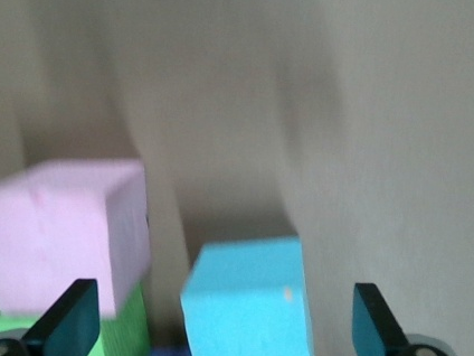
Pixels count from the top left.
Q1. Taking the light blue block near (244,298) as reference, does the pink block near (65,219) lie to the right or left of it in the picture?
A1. left

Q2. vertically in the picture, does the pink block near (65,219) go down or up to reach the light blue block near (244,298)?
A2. down

